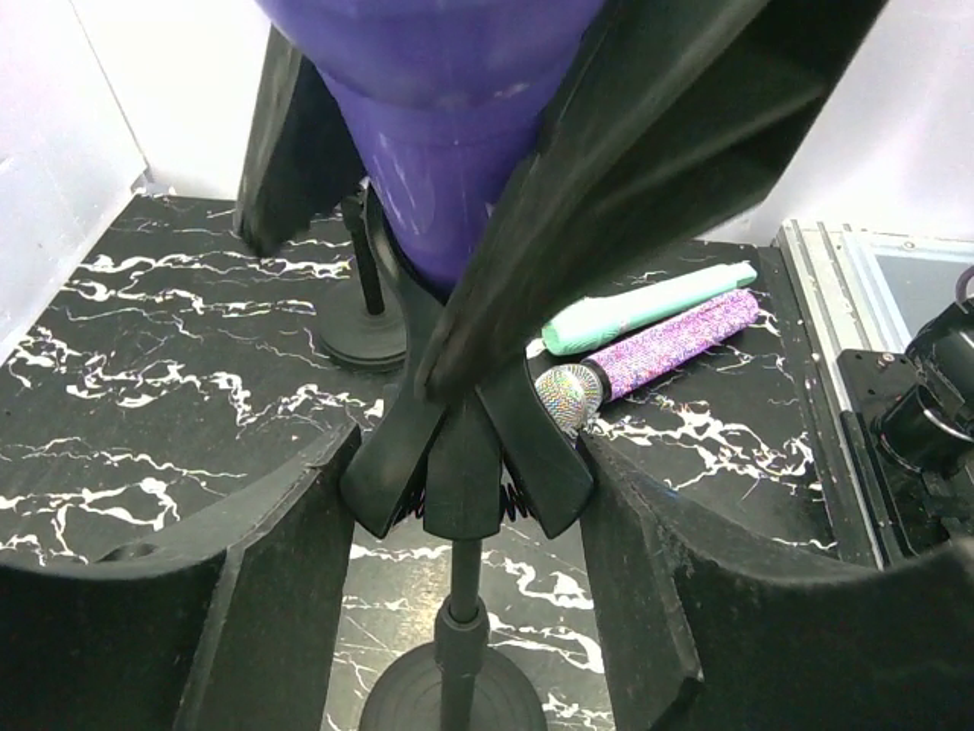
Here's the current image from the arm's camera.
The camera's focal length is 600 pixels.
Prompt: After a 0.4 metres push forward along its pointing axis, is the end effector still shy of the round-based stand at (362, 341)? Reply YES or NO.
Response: NO

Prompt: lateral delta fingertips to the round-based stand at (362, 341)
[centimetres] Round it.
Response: It comes to 10 centimetres to the left.

